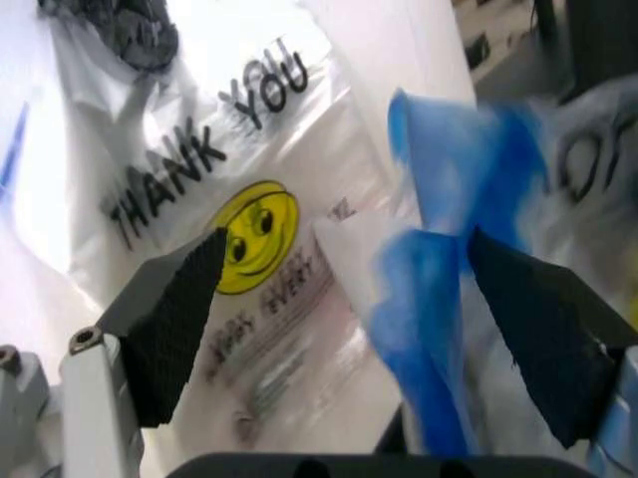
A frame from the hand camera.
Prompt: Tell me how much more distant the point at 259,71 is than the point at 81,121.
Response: 0.073 m

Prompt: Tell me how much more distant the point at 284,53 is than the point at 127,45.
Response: 0.059 m

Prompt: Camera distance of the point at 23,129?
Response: 0.244 m

